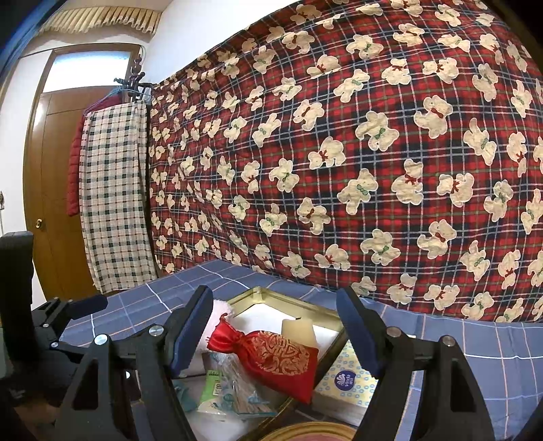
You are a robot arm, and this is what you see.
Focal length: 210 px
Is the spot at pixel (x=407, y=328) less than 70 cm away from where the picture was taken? yes
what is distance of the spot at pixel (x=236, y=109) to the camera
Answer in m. approximately 0.485 m
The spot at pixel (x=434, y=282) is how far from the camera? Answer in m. approximately 0.300 m
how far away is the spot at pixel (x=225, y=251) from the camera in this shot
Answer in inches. approximately 26.5 in
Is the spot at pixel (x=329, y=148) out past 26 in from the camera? no
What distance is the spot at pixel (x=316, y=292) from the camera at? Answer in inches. approximately 17.8 in
